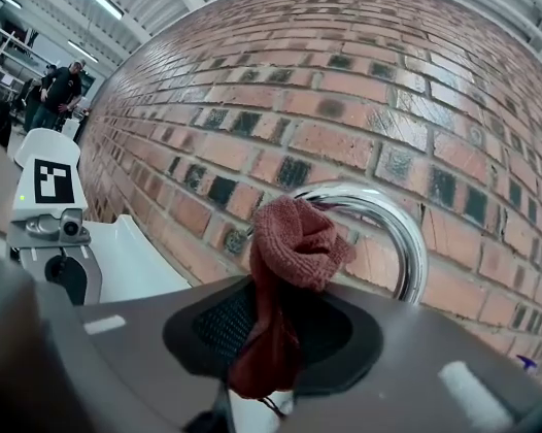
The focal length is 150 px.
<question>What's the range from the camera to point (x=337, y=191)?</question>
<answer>9.9 cm.</answer>
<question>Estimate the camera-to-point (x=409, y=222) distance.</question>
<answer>8.5 cm.</answer>
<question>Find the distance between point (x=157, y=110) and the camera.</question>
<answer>36.3 cm.</answer>
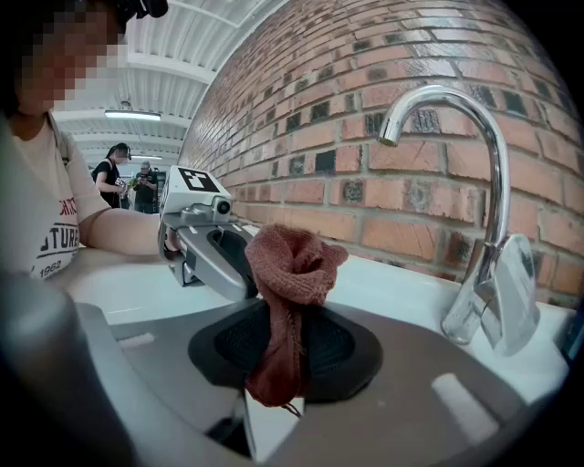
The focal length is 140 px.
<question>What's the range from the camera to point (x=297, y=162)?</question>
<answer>29.8 cm.</answer>
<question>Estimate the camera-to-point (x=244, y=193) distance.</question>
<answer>46.3 cm.</answer>
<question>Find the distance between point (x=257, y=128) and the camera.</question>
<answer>39.6 cm.</answer>
